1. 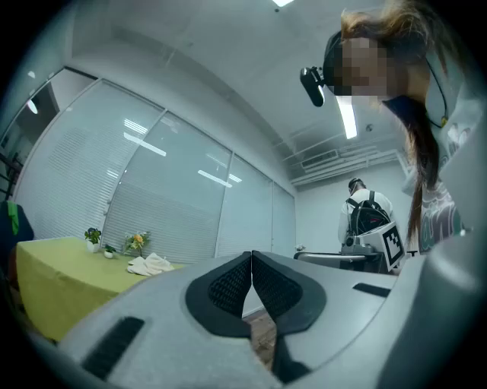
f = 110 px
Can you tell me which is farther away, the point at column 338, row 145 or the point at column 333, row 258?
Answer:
I think the point at column 338, row 145.
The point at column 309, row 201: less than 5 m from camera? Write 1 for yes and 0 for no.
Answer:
1
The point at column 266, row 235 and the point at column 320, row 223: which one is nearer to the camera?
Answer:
The nearer one is the point at column 266, row 235.
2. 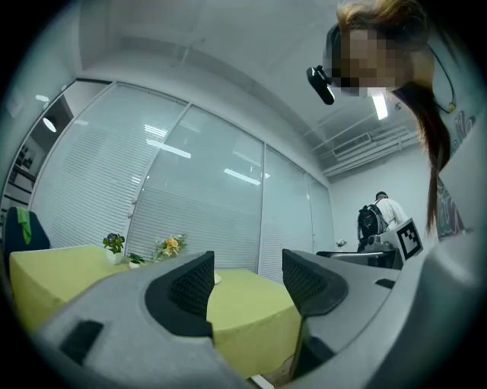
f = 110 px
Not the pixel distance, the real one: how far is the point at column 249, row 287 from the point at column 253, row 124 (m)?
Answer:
It's about 1.82 m.
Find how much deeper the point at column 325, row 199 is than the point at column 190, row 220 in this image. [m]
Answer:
by 1.49 m
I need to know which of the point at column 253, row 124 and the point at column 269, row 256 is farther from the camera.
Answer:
I'd go with the point at column 253, row 124.
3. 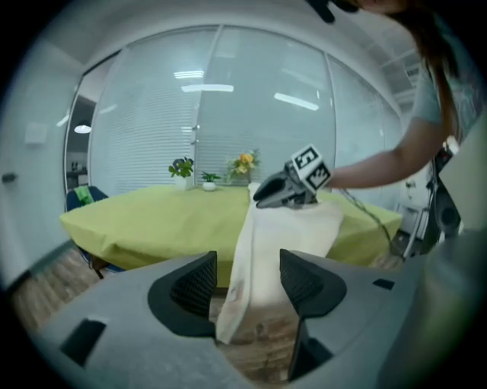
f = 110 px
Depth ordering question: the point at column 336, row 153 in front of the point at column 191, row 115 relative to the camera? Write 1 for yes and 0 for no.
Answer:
0
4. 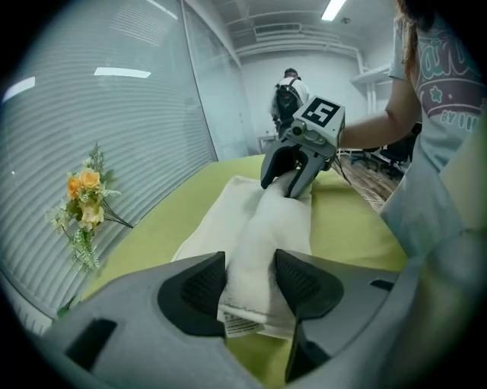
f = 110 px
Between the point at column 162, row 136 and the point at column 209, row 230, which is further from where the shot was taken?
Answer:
The point at column 162, row 136 is further away.
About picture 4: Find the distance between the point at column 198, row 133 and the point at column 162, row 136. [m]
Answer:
Just about 0.27 m.
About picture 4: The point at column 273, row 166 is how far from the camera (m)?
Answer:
It's roughly 0.22 m from the lens.
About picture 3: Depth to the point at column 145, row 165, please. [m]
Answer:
Close to 0.62 m.
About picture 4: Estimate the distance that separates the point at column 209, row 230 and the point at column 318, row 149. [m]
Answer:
That's roughly 0.24 m.
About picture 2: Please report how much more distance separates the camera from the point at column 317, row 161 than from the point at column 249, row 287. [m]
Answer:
Just about 2.03 m.
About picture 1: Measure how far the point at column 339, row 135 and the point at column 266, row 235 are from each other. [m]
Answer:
Just about 2.58 m.
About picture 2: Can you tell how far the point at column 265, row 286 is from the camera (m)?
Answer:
Estimated at 0.56 m.
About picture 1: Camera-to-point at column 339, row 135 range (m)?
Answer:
Around 1.91 m.
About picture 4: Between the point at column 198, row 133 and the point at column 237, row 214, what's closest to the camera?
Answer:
I'd say the point at column 237, row 214.
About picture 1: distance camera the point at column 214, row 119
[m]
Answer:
Somewhere near 1.54 m.
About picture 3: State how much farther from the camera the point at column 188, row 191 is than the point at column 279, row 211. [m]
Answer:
About 0.23 m further away.
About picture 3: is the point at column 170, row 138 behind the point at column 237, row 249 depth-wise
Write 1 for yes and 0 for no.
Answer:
1
